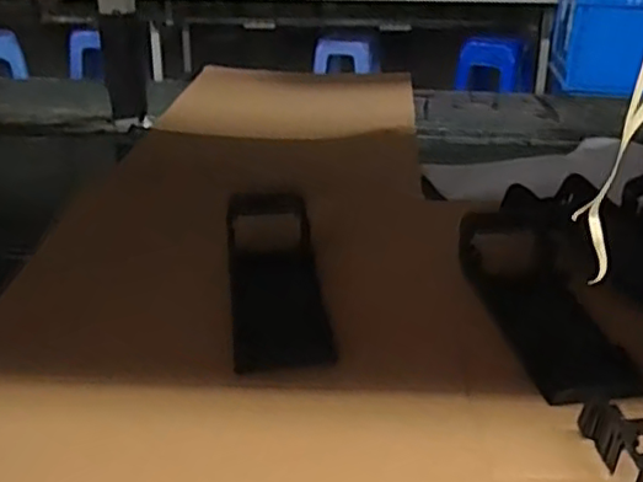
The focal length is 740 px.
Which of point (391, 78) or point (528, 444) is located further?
point (391, 78)

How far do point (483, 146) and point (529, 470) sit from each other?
726mm

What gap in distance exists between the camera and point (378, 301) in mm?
609

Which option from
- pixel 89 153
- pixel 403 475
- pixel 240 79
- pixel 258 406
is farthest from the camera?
pixel 240 79

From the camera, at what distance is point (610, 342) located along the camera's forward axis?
54.3 cm

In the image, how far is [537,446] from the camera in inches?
18.38

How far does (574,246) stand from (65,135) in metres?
0.764

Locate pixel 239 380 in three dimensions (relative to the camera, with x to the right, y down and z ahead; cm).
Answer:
(-5.9, 10.1, 53.6)

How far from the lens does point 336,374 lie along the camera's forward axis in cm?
54.1

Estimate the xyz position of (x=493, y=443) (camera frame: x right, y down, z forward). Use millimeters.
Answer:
(110, 130, 472)

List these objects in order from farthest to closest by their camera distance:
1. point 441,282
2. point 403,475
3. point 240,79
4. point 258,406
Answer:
point 240,79 > point 441,282 > point 258,406 > point 403,475

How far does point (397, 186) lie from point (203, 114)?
43.2 centimetres

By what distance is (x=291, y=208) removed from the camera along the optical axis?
0.721 meters

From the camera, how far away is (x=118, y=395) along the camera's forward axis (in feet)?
1.650

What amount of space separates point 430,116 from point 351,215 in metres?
0.522

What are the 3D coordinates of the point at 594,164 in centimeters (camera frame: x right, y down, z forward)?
(37.6, -10.6, 101.2)

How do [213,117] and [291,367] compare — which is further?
[213,117]

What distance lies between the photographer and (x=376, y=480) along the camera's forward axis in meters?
0.445

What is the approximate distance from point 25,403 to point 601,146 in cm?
87.1

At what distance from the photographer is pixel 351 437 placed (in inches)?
18.83

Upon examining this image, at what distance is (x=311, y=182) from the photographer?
0.836 meters

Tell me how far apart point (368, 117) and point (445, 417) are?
2.847 ft

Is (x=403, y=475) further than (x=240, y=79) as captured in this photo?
No
